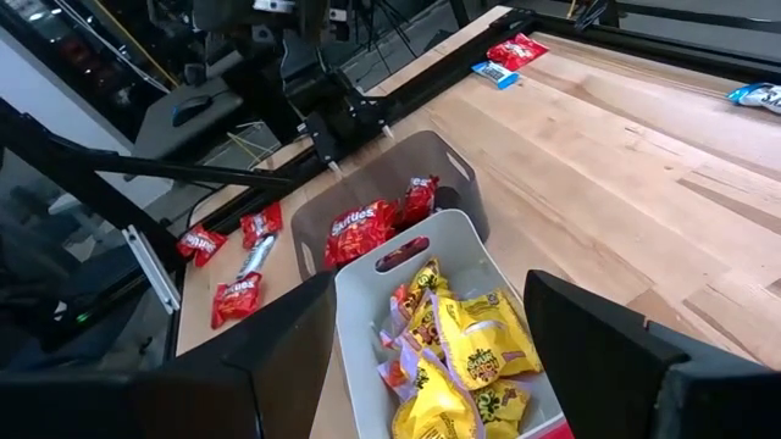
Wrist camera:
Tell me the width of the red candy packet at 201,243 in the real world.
5.8 cm
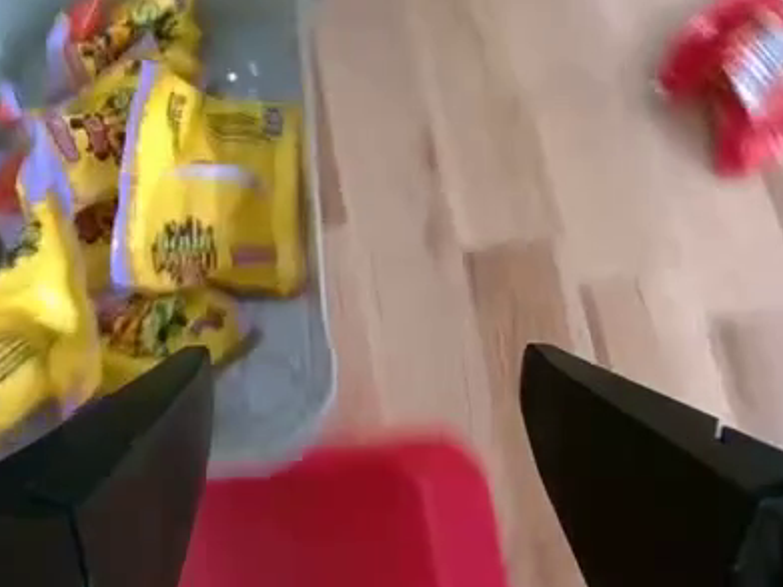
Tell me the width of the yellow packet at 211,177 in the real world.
6.9 cm
